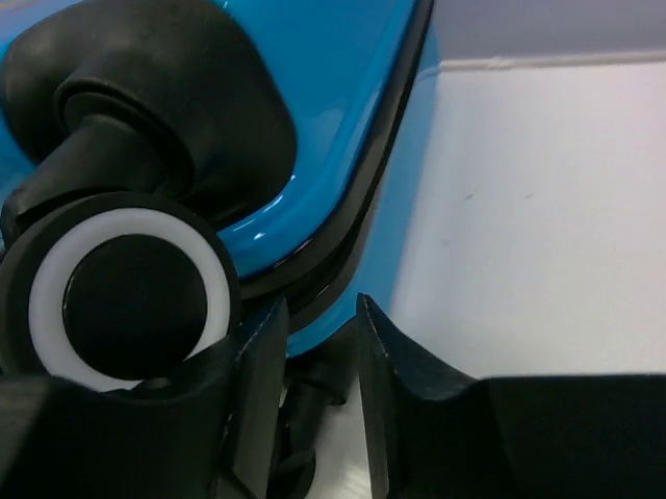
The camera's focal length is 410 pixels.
Operator: Is point (155,341) nearer the camera than point (637,378) is? Return a boolean.
Robot: False
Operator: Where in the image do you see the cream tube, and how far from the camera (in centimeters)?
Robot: Not visible.
Operator: The white-ringed wheel at (125,296) is how far from the camera? Give it in centimeters. Round it.
Robot: Around 10 cm.
